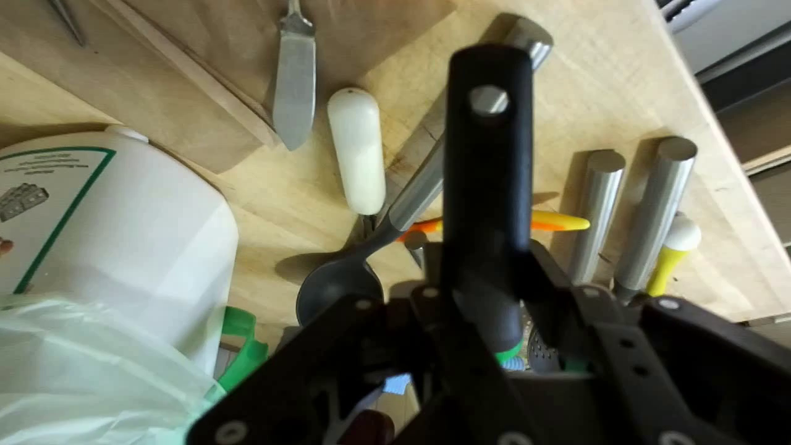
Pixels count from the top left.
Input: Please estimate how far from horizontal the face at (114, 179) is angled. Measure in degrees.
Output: 83
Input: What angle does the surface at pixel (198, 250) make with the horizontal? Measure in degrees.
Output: 85
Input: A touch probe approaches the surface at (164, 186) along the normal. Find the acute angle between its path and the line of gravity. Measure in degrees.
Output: 81
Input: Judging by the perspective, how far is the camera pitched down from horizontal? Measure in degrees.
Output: 33
